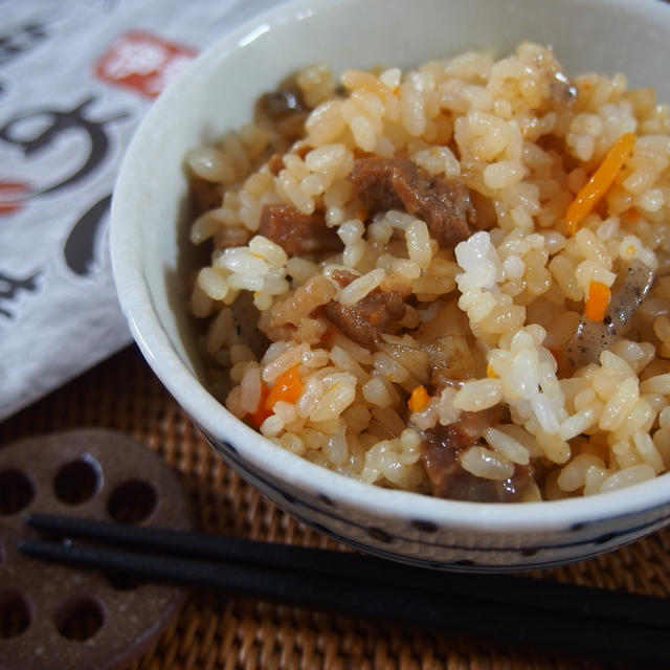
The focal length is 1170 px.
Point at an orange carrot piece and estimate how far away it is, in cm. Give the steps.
Location: (599, 181)
Endpoints: (567, 231), (633, 133)
Size in the image = √((633 - 567)² + (231 - 133)²) = 118 px
Physical size ≈ 2.4 cm
Distance = focal length × physical size / size in the image = 1170 × 2.4 / 118 = 23.8 cm
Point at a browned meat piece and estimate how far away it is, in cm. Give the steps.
Location: (416, 196)
Endpoints: (354, 165), (472, 223)
Size in the image = √((472 - 354)² + (223 - 165)²) = 131 px
Physical size ≈ 2.6 cm
Distance = focal length × physical size / size in the image = 1170 × 2.6 / 131 = 23.2 cm
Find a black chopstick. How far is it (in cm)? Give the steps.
Location: (372, 572)
Endpoints: (26, 519), (665, 613)
Size in the image = √((665 - 26)² + (613 - 519)²) = 646 px
Physical size ≈ 12.9 cm
Distance = focal length × physical size / size in the image = 1170 × 12.9 / 646 = 23.4 cm
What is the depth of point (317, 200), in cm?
24.3
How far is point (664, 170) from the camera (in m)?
0.240
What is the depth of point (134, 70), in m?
0.348
